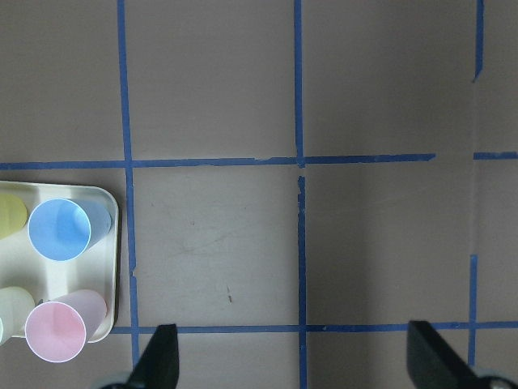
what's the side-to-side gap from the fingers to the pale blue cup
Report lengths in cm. left 27.7
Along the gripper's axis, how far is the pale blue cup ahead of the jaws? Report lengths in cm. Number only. 34.1
